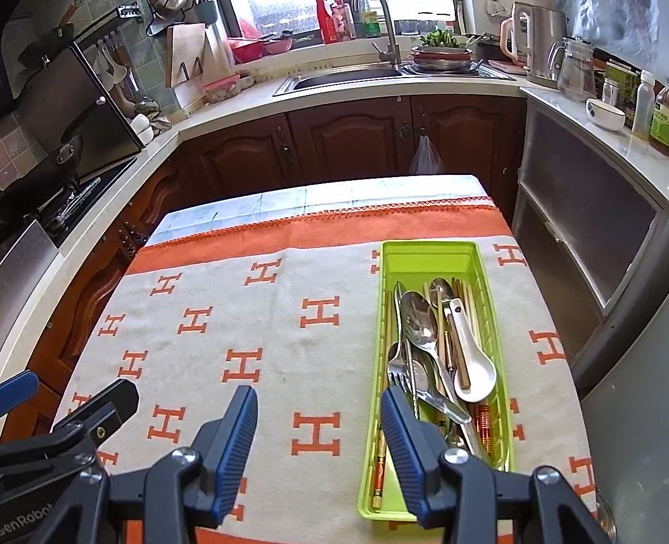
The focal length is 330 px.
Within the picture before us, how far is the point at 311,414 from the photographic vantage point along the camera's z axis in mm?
288

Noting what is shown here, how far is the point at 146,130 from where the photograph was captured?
0.846 m

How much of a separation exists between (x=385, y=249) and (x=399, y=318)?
0.098 metres

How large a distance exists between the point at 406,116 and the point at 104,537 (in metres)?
1.015

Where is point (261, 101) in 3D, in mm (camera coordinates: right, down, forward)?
(-216, -530, 887)

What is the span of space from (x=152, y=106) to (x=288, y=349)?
110.3 cm

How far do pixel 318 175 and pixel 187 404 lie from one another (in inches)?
32.90

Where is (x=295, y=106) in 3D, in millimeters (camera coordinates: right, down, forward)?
(-105, -482, 848)

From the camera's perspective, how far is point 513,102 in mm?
787

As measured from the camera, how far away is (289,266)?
448 millimetres

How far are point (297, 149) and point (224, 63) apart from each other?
26.53 inches

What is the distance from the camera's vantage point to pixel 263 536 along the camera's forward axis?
0.203m

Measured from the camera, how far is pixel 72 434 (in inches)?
3.07

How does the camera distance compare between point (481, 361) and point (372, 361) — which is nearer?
point (481, 361)

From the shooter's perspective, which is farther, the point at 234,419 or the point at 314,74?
the point at 314,74

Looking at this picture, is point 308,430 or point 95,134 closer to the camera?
point 308,430

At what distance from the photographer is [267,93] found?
972 mm

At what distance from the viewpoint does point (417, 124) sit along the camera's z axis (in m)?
0.883

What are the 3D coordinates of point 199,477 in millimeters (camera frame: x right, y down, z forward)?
(-36, 55, 69)

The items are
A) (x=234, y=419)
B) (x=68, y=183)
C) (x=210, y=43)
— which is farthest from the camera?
(x=210, y=43)

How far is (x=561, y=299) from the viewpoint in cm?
76.5

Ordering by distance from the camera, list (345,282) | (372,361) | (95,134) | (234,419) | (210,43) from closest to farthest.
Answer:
(234,419) → (372,361) → (345,282) → (95,134) → (210,43)

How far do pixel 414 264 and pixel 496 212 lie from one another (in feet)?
0.658
